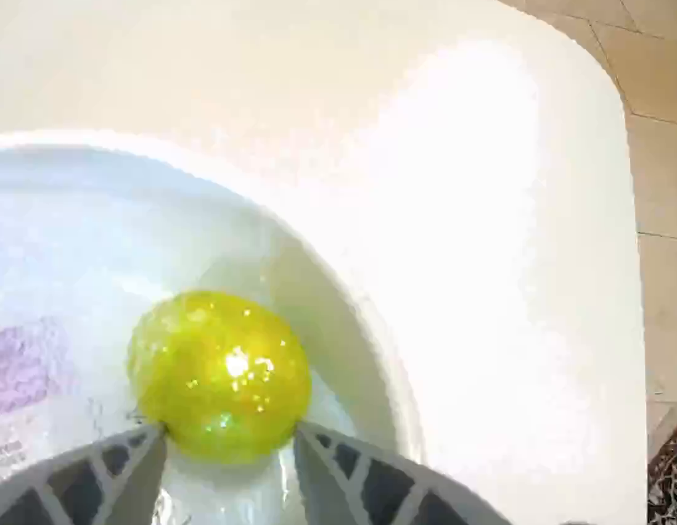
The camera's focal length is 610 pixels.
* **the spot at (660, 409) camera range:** 1180 millimeters
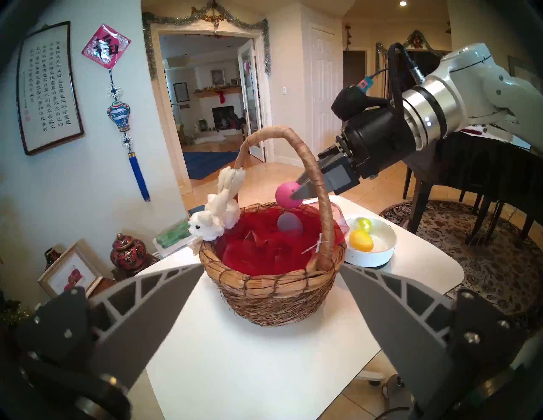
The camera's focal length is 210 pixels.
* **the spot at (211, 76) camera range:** 4210 millimeters
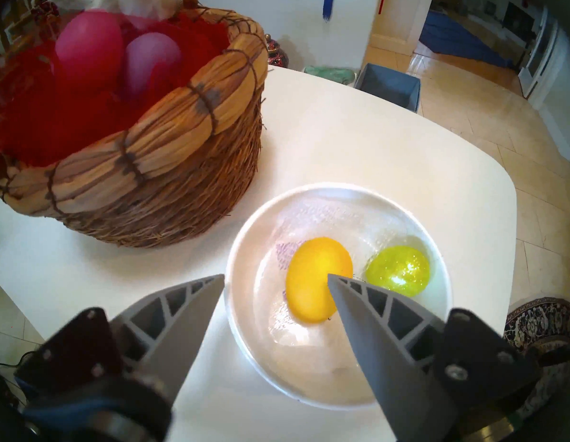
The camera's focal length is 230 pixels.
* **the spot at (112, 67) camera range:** 106 millimeters
